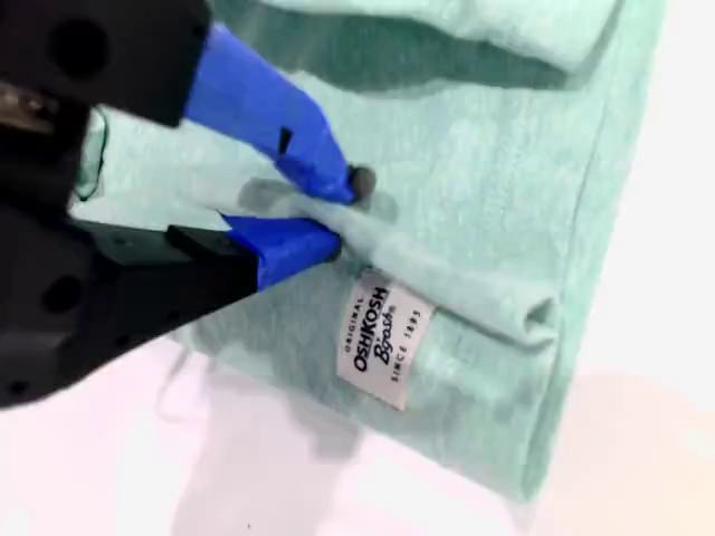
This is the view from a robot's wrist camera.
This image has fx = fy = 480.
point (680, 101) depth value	79 millimeters
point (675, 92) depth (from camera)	79 millimeters
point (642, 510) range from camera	85 millimeters
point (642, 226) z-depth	83 millimeters
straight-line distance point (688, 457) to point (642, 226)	43 millimeters
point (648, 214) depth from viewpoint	82 millimeters
